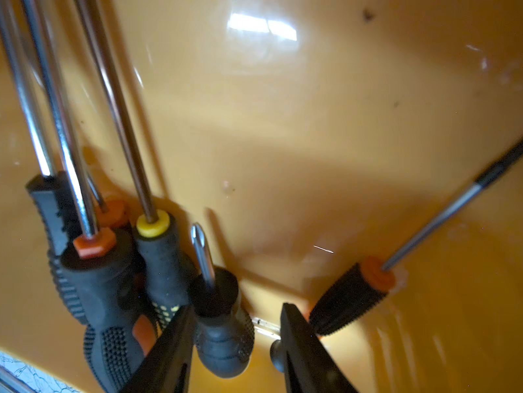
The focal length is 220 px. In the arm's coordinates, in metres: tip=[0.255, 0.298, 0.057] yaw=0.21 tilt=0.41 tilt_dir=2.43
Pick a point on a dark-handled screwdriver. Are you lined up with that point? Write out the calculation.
Dark-handled screwdriver: pixel (223, 336)
Going straight down, the gripper lands at: (243, 304)
Offset right in the image ≈ -0.008 m
Offset up in the image ≈ -0.015 m
Image right, in the arm's axes = (cos(yaw), sin(yaw)) = (cos(0.21), sin(0.21)) = (0.978, 0.208)
Image up, in the arm's axes = (-sin(yaw), cos(yaw)) = (-0.208, 0.978)
Move = offset right × image right + offset up × image up = -0.008 × (0.978, 0.208) + (-0.015) × (-0.208, 0.978) = (-0.005, -0.016) m
Target = tip + move = (0.255, 0.298) + (-0.005, -0.016) = (0.250, 0.282) m
Length of the move = √((-0.005)² + (-0.016)²) = 0.017 m
Lined up (within 0.02 m)? 0.017 < 0.02, so yes
